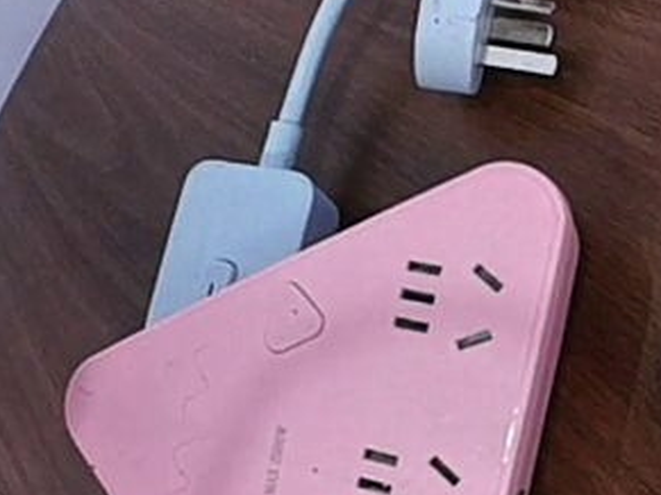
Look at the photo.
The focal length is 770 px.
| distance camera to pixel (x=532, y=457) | 15.9 cm |
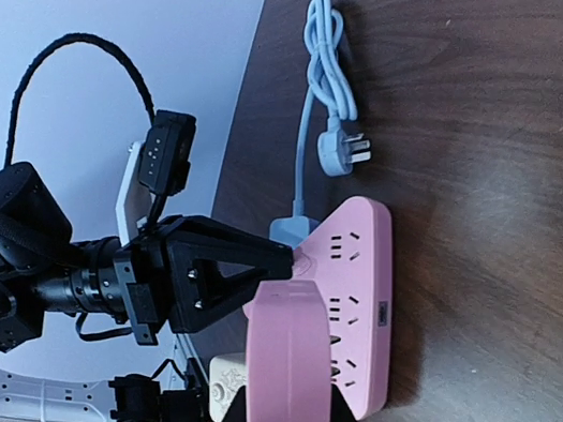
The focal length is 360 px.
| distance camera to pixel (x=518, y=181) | 16.7 cm |
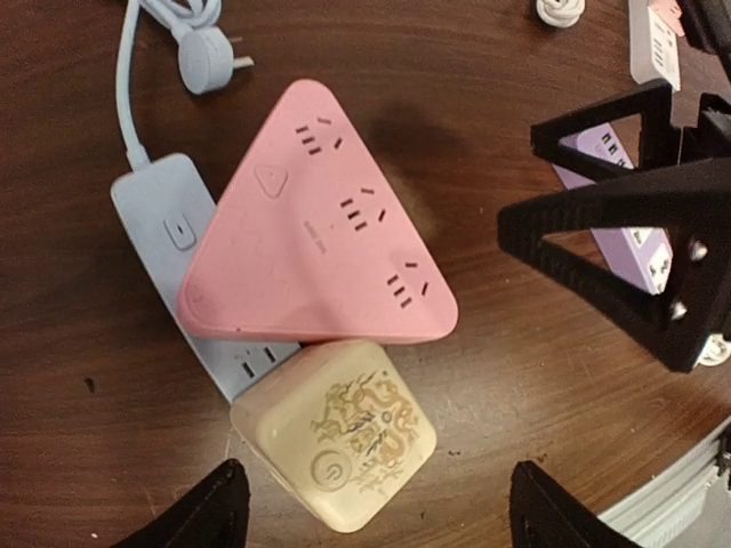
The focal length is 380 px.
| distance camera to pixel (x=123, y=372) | 18.0 cm |
